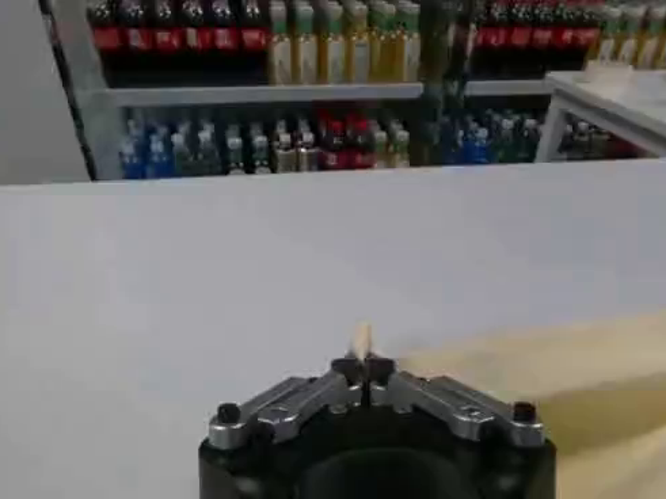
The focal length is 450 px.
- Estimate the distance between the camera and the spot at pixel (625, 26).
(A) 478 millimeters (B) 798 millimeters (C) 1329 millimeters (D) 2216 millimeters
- (C)
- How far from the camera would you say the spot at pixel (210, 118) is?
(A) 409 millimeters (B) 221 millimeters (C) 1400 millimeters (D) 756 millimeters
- (C)
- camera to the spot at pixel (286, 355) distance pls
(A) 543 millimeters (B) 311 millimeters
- (B)
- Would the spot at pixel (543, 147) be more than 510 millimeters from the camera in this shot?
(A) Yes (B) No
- (A)
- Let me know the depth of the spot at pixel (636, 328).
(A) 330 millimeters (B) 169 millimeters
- (A)
